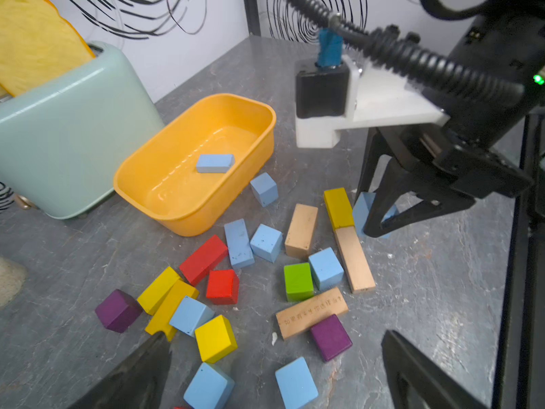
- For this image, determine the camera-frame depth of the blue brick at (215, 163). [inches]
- That's 15.3 in.
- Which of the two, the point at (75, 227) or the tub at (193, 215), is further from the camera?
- I'd go with the point at (75, 227).
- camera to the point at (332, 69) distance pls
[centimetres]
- Close to 13.2 cm.
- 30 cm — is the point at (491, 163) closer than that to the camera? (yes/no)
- yes
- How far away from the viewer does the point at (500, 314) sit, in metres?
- Maybe 0.233 m.
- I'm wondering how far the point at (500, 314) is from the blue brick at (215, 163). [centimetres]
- Estimated: 40.6 cm.
